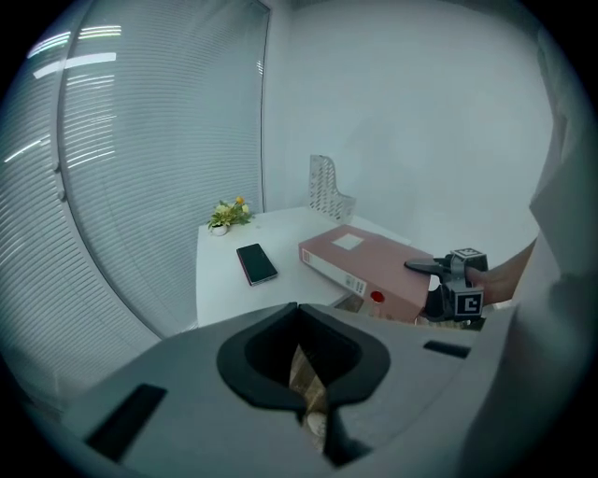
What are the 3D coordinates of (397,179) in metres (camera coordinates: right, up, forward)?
(0.634, 0.375, 0.766)

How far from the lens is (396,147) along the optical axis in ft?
2.29

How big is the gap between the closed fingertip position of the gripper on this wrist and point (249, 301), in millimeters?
230

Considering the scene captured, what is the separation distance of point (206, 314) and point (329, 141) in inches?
46.13

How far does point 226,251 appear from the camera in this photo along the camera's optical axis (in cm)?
43.1

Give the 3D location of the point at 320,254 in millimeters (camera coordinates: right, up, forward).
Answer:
(51, -42, 345)

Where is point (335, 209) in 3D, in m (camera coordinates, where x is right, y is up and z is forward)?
(0.174, 0.134, 0.652)

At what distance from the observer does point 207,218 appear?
72.8 centimetres

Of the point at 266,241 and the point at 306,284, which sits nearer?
the point at 306,284

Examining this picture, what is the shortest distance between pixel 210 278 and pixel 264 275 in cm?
14.8

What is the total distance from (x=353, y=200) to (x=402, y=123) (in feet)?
2.19

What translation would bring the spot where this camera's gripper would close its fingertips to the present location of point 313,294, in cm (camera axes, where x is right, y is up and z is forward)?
(2.5, -8.0, 20.5)

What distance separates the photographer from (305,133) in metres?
0.97

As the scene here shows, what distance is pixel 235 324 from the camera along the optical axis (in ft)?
0.23

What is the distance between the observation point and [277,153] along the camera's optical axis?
1014 millimetres

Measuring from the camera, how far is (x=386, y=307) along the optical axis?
9.09 inches

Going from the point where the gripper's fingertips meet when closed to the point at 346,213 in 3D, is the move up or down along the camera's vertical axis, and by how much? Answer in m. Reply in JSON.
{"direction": "up", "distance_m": 0.167}

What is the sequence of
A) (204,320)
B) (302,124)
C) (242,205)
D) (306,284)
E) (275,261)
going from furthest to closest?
1. (302,124)
2. (242,205)
3. (275,261)
4. (306,284)
5. (204,320)

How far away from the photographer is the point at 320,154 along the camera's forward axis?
0.98 metres

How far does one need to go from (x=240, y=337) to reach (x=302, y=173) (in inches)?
47.50

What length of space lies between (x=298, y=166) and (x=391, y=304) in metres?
1.16

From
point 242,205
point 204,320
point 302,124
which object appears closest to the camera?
point 204,320

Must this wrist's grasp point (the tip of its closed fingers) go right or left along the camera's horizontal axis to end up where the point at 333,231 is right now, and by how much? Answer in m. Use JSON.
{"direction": "right", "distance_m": 0.107}

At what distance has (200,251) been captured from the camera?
16.54 inches

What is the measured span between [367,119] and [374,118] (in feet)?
0.15

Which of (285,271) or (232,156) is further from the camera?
(232,156)
